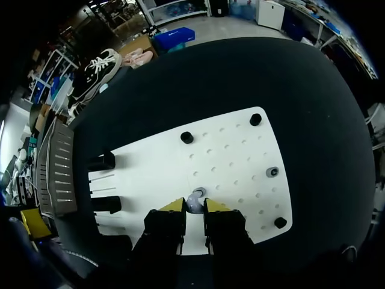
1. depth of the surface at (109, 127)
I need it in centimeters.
The depth of the surface at (109, 127) is 19.0 centimeters.
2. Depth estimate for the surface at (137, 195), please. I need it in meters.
From the lens, the surface at (137, 195) is about 0.144 meters away.
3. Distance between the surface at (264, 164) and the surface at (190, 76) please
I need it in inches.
The segment joining the surface at (264, 164) and the surface at (190, 76) has a length of 6.5 inches.
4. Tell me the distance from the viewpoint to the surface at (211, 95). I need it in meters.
Along the camera's viewing axis, the surface at (211, 95) is 0.160 meters out.
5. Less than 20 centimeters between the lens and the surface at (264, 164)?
Yep
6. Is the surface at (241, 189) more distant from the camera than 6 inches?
Nope
